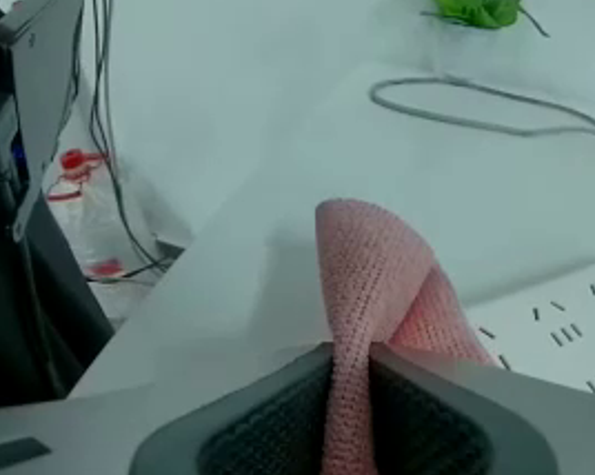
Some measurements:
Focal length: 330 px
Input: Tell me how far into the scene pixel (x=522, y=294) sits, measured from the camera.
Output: Roughly 13.8 centimeters
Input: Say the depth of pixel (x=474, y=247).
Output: Roughly 20.3 centimeters
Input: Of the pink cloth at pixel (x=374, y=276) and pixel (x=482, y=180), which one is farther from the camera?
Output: Pixel (x=482, y=180)
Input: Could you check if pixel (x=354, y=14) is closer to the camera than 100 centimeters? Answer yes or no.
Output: Yes
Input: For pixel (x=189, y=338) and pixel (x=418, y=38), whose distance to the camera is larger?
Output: Pixel (x=418, y=38)
